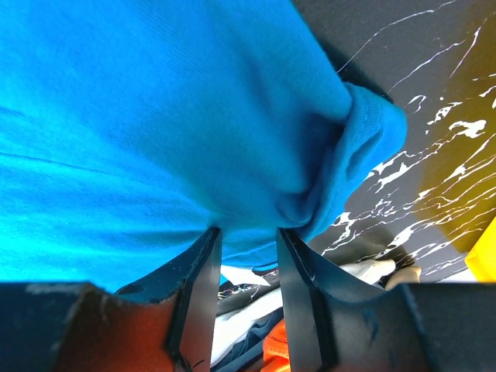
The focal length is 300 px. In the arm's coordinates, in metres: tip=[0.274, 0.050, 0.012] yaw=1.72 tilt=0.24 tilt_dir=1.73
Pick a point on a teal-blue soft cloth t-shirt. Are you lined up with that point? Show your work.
Teal-blue soft cloth t-shirt: at (160, 120)
Going straight down, the gripper lands at: (247, 228)
Error right in the picture: about -0.026 m
Error up in the picture: about 0.067 m
Picture right, in the arm's axes = (cos(yaw), sin(yaw)) = (cos(1.72), sin(1.72)) = (-0.149, 0.989)
Picture up, in the arm's axes = (-sin(yaw), cos(yaw)) = (-0.989, -0.149)
Move = error right * picture right + error up * picture up = -0.026 * (-0.149, 0.989) + 0.067 * (-0.989, -0.149) = (-0.062, -0.036) m
Target = tip + move = (0.274, 0.050) + (-0.062, -0.036) = (0.212, 0.014) m
Distance to move = sqrt((-0.062)^2 + (-0.036)^2) = 0.072 m
Lined up (within 0.02 m)? 0.072 >= 0.02, so no
